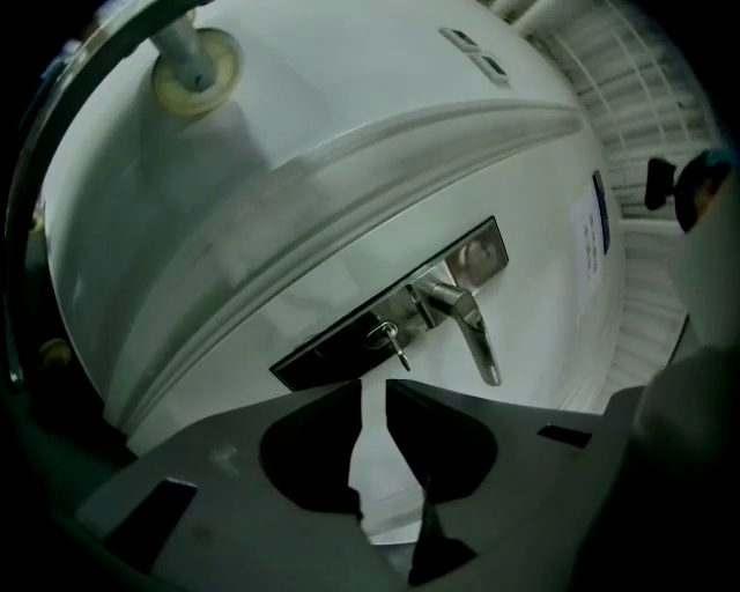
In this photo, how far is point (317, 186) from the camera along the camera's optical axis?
0.15 metres

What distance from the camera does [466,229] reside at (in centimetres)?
18.3

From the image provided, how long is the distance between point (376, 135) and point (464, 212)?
5.26 inches

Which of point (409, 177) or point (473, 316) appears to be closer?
point (473, 316)

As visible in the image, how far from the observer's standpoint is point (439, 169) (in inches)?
6.86

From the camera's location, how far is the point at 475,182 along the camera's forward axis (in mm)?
176

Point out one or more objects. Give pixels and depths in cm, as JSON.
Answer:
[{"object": "small key", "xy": [392, 342], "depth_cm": 18.5}, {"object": "lock plate", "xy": [347, 342], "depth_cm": 17.4}, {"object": "handle", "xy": [474, 330], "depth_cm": 13.7}]

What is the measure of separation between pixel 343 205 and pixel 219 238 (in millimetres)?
136

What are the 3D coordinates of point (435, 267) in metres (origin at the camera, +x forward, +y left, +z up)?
(0.174, -0.065, 0.028)

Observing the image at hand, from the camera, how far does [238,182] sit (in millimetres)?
148

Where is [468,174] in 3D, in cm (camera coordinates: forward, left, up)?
(17.4, -11.9, 14.9)

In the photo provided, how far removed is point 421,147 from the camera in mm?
167

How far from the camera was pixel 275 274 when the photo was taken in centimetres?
16.1

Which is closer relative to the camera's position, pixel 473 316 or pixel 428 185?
pixel 473 316

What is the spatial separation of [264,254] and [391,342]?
0.16m

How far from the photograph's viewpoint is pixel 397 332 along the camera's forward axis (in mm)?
183
